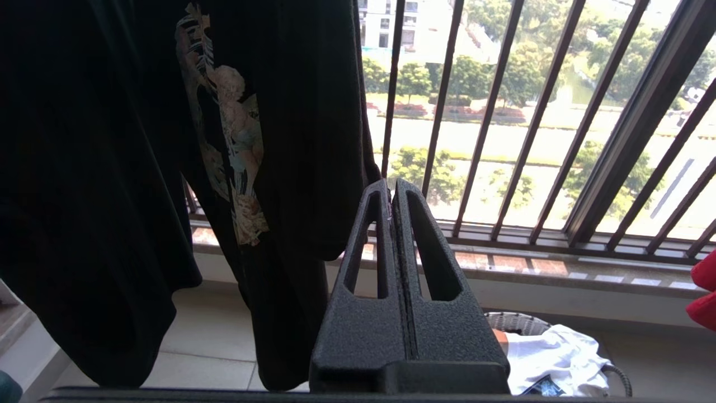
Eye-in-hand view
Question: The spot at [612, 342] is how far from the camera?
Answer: Approx. 1.32 m.

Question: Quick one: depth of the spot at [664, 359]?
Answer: Approx. 1.27 m.

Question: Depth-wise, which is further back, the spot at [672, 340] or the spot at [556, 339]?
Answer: The spot at [672, 340].

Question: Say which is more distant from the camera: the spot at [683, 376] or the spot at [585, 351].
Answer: The spot at [683, 376].

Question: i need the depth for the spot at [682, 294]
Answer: Approx. 1.22 m.

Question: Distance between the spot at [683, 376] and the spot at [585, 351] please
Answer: Approx. 0.69 m.

